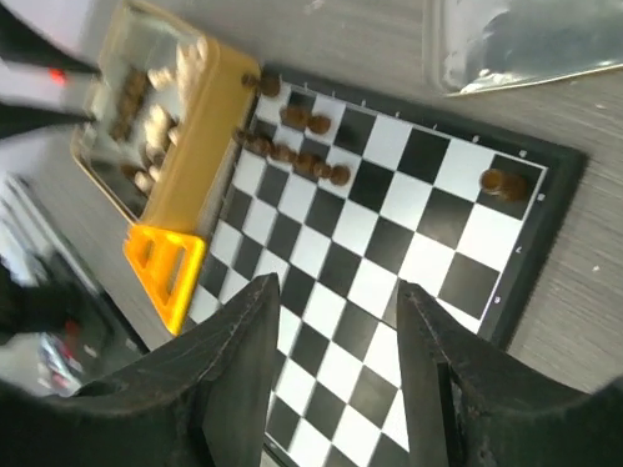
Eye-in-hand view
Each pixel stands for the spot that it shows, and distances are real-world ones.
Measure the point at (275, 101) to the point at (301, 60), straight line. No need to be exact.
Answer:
about 4 cm
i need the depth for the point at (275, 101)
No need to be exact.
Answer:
about 45 cm
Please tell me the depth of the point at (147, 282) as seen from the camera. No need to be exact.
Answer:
about 56 cm
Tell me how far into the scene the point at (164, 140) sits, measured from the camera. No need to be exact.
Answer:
about 55 cm
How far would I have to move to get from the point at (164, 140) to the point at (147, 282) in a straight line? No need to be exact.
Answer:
about 14 cm
